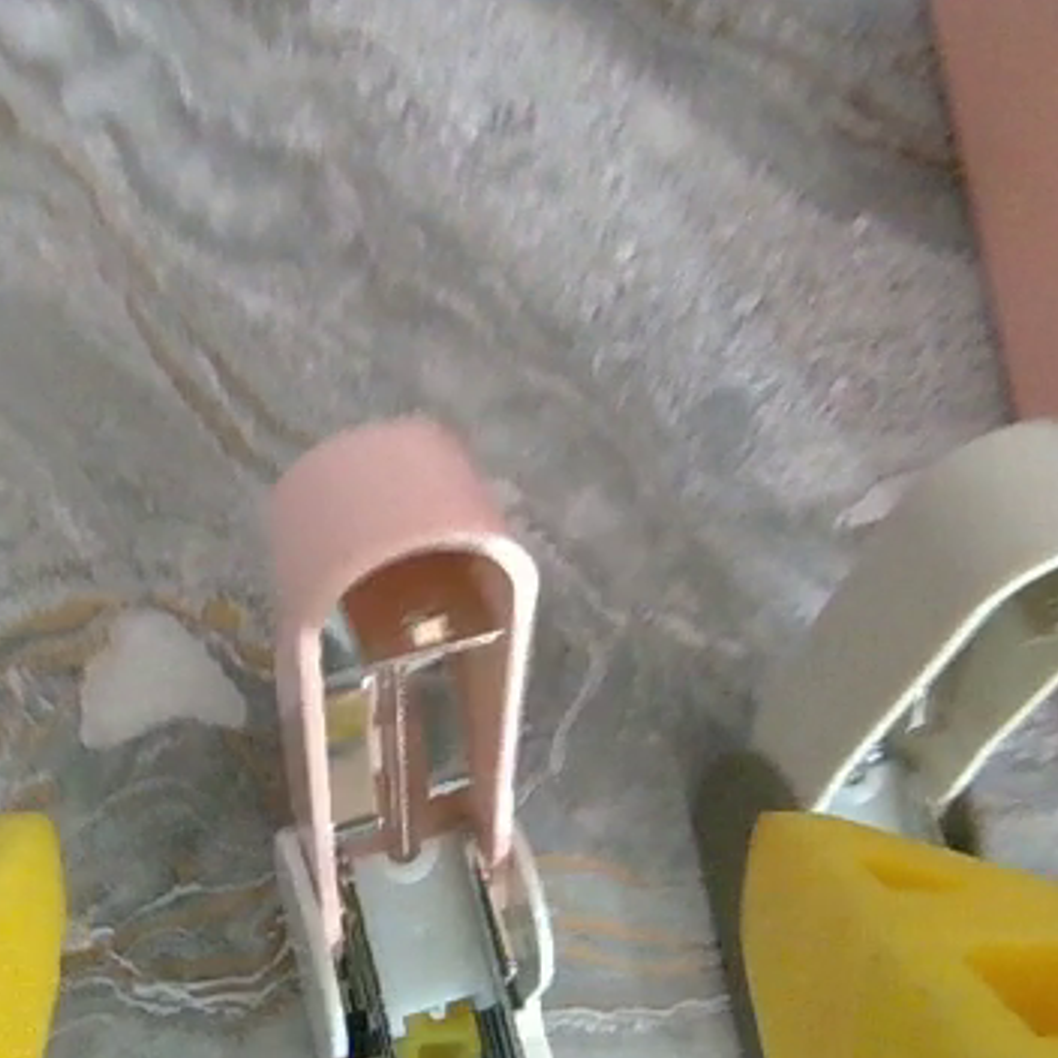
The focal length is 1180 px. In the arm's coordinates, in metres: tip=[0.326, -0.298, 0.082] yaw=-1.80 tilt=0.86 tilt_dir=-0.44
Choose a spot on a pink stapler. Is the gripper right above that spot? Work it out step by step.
Pink stapler: pixel (401, 587)
Spot straight below the gripper: (316, 890)
Gap right in the picture ≈ 0.000 m
Gap up in the picture ≈ 0.025 m
Picture right, in the arm's axes = (cos(yaw), sin(yaw)) = (cos(-1.80), sin(-1.80)) = (-0.227, -0.974)
Picture up, in the arm's axes = (-sin(yaw), cos(yaw)) = (0.974, -0.227)
Move = gap right * picture right + gap up * picture up = 0.000 * (-0.227, -0.974) + 0.025 * (0.974, -0.227) = (0.024, -0.006) m
Target = tip + move = (0.326, -0.298) + (0.024, -0.006) = (0.350, -0.304) m
Distance to move = sqrt(0.024^2 + (-0.006)^2) = 0.025 m
Lined up (within 0.02 m)? 0.025 >= 0.02, so no
